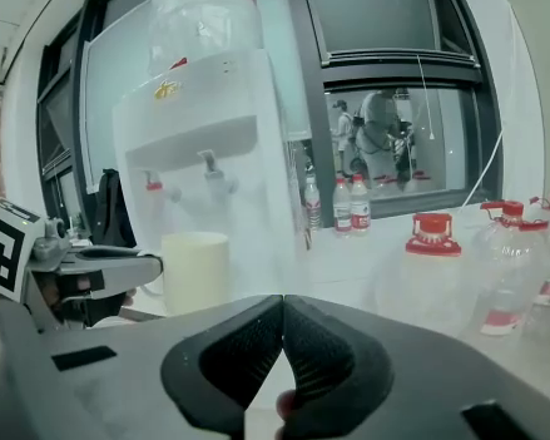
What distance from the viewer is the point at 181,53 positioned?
0.773 ft

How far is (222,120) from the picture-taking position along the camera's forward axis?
235 mm

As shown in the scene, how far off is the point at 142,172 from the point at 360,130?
3.447ft

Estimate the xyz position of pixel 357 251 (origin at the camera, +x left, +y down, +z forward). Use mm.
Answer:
(-279, 110, 609)

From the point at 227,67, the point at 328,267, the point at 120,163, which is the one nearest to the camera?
the point at 227,67

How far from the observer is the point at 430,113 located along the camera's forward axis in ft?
2.78

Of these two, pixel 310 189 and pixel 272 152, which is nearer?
pixel 272 152

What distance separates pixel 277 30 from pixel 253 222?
1012 mm

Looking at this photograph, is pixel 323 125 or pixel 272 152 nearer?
pixel 272 152

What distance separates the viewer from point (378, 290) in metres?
0.43

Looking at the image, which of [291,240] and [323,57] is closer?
[291,240]

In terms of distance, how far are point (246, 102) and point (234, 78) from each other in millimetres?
39

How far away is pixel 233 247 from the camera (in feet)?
1.06

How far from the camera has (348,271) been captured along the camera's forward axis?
1.753 ft

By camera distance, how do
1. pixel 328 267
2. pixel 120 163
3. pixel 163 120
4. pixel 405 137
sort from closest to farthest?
pixel 163 120, pixel 120 163, pixel 328 267, pixel 405 137

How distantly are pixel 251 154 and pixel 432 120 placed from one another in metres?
1.28

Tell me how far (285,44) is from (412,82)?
651mm

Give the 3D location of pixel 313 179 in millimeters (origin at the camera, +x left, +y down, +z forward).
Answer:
(-165, -170, 779)

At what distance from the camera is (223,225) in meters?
0.32

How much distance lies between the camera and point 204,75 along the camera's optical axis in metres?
0.22

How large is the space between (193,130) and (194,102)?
0.138 ft

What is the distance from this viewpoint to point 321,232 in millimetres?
786

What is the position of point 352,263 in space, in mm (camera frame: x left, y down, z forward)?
(-240, 140, 559)
